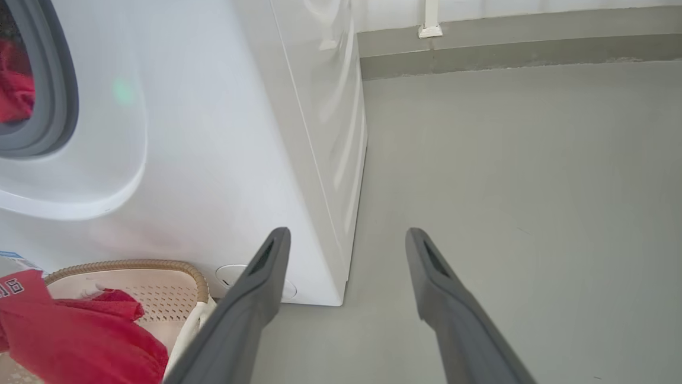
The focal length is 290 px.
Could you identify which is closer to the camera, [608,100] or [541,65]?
[608,100]

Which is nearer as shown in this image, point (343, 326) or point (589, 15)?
point (343, 326)

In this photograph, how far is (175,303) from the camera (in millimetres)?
423

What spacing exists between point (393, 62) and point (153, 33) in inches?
35.73

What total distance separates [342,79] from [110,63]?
0.921 ft

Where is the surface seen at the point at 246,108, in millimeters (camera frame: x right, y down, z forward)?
(-64, -56, 199)

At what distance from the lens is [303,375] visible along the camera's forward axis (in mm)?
375

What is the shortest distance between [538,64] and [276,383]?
1.072m

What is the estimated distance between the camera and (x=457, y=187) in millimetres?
581

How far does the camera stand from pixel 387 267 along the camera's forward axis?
18.68 inches

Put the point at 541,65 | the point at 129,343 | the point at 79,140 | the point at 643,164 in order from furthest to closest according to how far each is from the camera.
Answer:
the point at 541,65
the point at 643,164
the point at 129,343
the point at 79,140

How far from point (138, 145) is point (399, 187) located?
1.530ft

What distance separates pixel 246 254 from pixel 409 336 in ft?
0.815

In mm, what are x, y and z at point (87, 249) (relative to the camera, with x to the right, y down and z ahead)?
(-352, 79, 384)

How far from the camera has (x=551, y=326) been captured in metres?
0.368

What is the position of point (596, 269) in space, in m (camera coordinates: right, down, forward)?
(0.380, 0.115, 0.413)

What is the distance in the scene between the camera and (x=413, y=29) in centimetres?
110.1

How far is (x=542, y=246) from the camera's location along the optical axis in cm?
45.6

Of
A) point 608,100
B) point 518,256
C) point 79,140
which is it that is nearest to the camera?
point 79,140

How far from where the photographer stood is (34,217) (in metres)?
0.343

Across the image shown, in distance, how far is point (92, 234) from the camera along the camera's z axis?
35.0 cm

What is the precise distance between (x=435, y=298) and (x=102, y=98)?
286 mm

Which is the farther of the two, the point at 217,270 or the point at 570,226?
the point at 570,226
